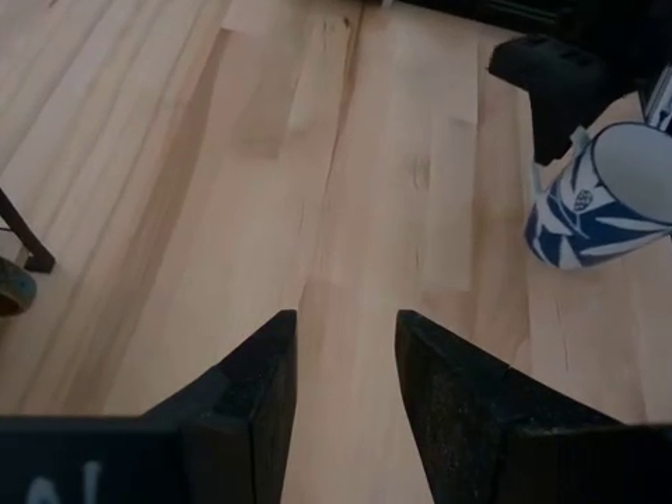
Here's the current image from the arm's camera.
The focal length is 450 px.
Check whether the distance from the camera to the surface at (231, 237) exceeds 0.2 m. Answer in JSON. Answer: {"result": true}
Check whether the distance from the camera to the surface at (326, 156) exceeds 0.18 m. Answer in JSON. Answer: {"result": true}
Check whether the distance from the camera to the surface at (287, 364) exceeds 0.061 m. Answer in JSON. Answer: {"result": true}
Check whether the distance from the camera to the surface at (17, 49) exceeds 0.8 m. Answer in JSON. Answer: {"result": false}
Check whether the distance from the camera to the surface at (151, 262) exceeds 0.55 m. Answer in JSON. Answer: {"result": false}
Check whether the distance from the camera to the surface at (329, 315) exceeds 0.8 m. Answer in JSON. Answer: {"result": false}
